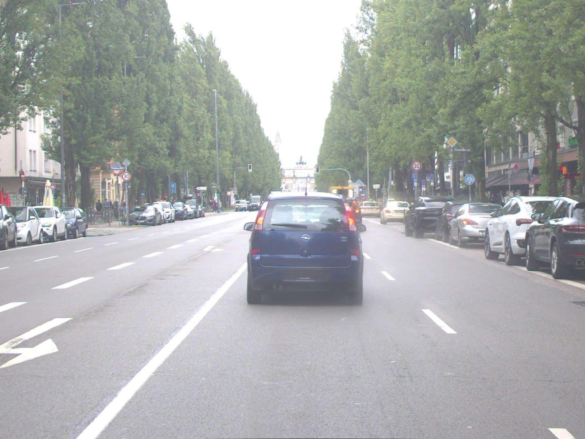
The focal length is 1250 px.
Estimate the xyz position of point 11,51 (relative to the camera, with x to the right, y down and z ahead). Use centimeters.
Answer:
(-1247, -740, 5568)

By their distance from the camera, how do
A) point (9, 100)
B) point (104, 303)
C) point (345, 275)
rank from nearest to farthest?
point (345, 275) → point (104, 303) → point (9, 100)

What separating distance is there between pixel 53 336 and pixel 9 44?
47.5m

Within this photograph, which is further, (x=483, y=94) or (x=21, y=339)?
(x=483, y=94)

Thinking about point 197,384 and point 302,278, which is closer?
point 197,384

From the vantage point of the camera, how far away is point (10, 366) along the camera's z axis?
36.5 feet

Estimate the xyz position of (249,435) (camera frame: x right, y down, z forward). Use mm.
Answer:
(-275, 1363, 7955)

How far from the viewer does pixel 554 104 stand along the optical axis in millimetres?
47164

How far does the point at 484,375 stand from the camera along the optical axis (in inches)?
426

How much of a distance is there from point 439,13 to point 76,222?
3291 cm

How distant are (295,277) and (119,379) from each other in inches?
256

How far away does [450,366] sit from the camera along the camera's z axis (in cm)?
1150

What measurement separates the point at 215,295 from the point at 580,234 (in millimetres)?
7583

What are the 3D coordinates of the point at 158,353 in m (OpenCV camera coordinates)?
(-1.31, 1.30, 12.24)

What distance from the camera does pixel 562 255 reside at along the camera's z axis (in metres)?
24.2

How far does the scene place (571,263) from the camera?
23.5 meters

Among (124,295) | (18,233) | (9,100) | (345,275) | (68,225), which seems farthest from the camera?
(9,100)

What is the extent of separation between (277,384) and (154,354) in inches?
84.3

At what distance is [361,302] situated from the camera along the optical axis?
56.6 feet

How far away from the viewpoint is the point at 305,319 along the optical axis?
52.0 ft

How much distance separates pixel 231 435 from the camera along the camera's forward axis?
7.98m

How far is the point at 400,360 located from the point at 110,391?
324cm

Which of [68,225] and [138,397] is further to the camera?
[68,225]
